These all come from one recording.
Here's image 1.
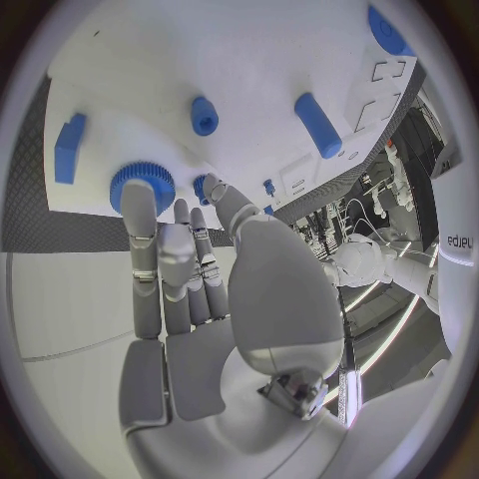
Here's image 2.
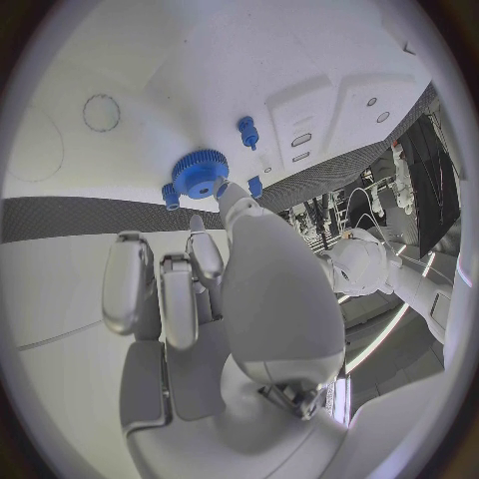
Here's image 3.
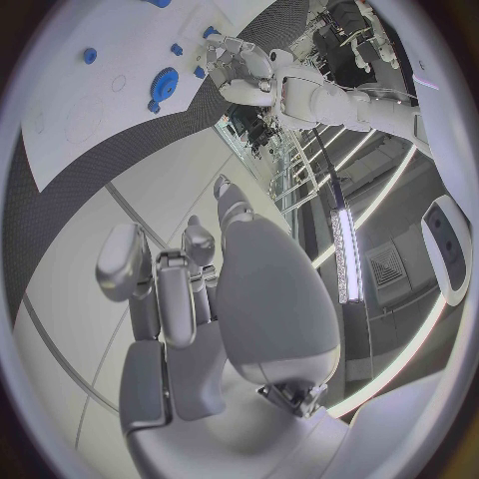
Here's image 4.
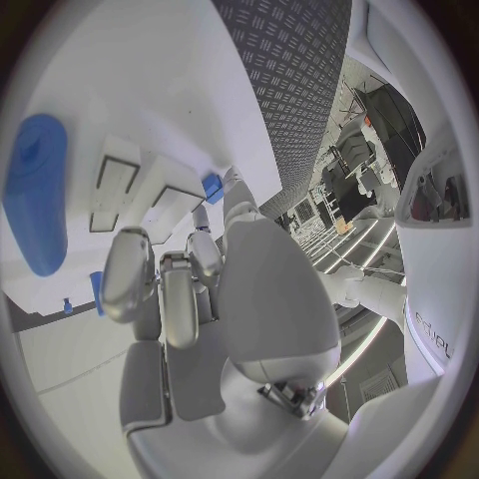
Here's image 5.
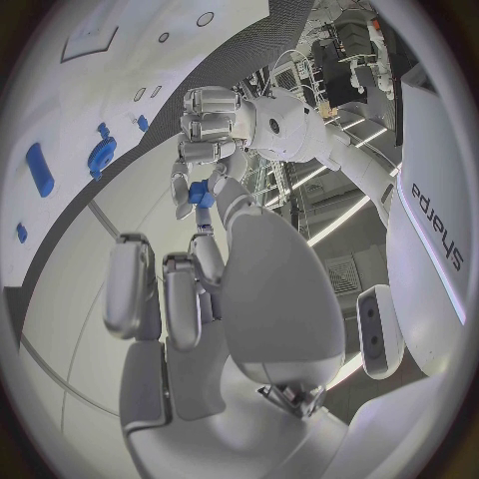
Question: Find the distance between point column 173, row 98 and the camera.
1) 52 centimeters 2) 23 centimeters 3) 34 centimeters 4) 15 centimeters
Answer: 2

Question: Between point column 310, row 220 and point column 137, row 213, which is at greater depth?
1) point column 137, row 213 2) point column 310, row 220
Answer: 2

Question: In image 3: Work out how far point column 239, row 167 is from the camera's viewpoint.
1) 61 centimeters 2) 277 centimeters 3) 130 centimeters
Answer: 3

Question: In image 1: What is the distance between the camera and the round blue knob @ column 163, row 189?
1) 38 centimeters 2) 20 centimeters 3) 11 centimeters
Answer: 3

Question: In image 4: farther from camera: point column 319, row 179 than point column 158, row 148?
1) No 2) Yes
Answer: 2

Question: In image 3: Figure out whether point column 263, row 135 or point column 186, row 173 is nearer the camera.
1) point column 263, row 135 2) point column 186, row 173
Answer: 2

